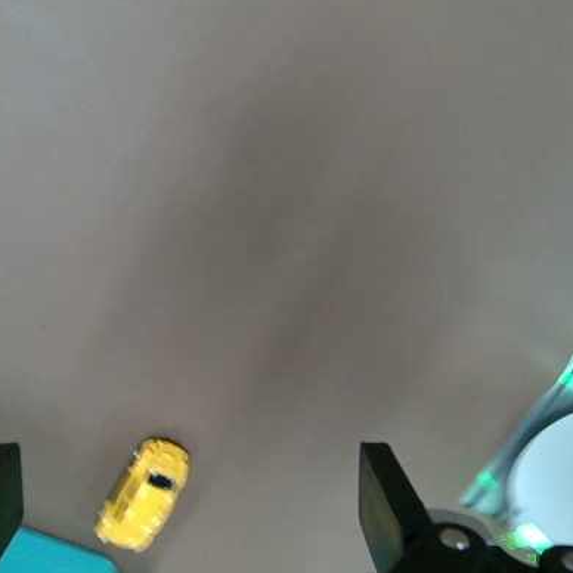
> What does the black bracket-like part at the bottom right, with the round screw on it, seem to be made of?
Metal or hard plastic
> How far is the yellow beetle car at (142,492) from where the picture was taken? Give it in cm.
Approx. 40.1 centimeters.
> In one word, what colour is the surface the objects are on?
Grey
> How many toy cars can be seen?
There is one toy car.
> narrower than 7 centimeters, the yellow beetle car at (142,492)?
Yes.
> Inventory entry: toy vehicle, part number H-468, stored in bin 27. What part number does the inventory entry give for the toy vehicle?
The part number is H-468.
